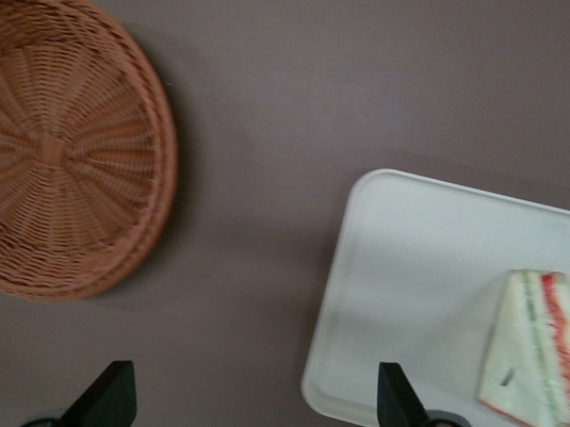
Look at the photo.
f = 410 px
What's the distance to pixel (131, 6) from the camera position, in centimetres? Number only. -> 41.2
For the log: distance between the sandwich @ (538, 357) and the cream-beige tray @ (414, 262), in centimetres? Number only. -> 13.0
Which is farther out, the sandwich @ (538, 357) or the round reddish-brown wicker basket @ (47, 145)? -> round reddish-brown wicker basket
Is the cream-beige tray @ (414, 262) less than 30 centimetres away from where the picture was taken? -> No
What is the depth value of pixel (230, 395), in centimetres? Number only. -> 45.1
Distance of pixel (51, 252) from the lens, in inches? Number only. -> 17.4
